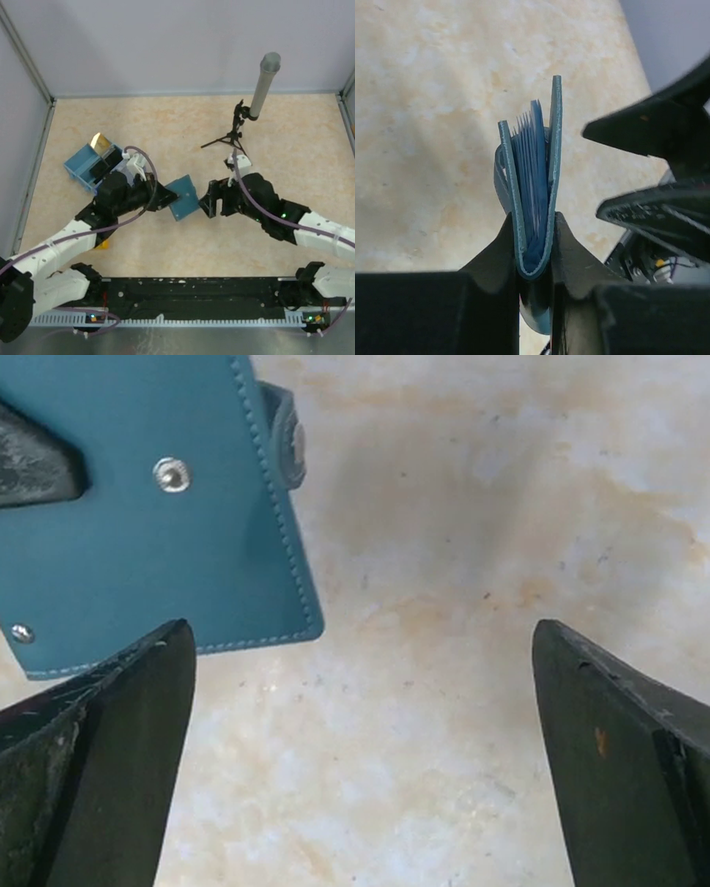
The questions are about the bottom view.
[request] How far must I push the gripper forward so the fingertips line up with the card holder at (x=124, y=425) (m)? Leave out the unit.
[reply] 0.038
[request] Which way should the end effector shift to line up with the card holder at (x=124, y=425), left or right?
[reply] left
